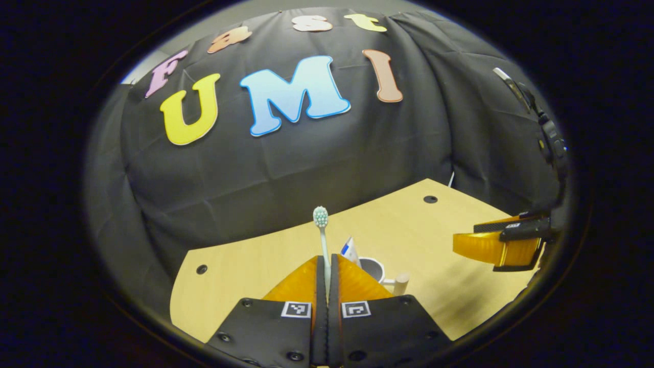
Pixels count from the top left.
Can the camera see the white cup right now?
Yes.
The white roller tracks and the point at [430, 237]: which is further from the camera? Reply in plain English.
I can't find the white roller tracks in this picture.
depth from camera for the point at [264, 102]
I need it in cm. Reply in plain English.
Roughly 55.9 centimeters.
